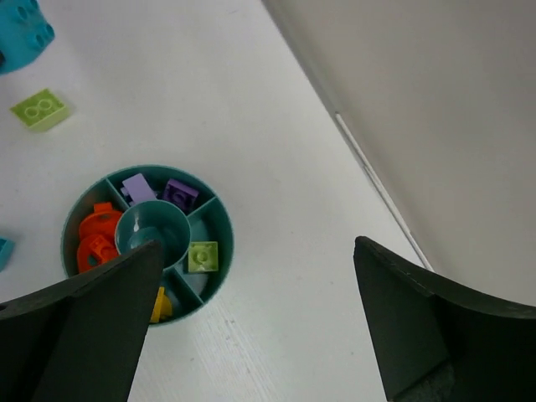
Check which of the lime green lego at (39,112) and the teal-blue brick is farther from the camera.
The lime green lego.
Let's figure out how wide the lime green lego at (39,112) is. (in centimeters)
4.6cm.
